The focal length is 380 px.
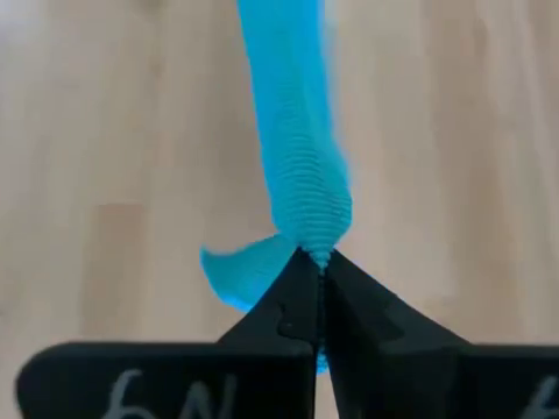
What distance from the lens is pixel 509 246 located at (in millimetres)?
291

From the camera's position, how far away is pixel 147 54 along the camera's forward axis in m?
0.335

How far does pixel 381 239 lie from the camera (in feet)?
0.961

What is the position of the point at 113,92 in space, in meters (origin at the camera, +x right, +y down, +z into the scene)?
(-0.144, -0.102, 0.326)

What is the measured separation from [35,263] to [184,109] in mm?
170

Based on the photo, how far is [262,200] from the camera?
0.301 m

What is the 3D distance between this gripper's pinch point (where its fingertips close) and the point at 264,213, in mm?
190

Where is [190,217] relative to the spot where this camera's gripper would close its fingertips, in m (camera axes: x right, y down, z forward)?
(-0.078, -0.012, 0.188)

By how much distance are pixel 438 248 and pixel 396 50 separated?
0.579ft

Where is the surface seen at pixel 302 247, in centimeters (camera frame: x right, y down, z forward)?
(0.6, 1.1, 10.9)

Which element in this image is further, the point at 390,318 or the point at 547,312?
the point at 547,312

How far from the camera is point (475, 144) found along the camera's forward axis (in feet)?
1.024

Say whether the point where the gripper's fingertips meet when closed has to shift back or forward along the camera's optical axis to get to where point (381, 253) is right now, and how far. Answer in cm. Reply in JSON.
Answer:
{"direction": "forward", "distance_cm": 18.1}

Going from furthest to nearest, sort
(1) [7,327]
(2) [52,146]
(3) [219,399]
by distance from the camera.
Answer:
(2) [52,146] → (1) [7,327] → (3) [219,399]

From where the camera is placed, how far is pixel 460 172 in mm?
306

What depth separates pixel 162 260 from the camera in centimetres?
28.9

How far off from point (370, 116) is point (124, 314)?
0.250 meters

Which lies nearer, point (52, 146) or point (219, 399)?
point (219, 399)

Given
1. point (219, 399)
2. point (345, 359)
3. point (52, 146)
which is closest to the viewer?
point (219, 399)

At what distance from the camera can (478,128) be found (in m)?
0.316

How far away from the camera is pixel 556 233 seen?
0.962 ft

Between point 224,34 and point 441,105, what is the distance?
0.658 ft

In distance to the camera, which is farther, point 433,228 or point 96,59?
point 96,59

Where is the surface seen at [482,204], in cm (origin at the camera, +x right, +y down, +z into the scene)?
(15.9, -0.4, 30.0)

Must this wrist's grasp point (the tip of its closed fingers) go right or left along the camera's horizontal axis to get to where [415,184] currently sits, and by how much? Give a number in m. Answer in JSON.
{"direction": "right", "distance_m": 0.099}

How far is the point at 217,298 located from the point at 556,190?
278 millimetres

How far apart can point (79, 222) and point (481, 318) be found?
12.33 inches
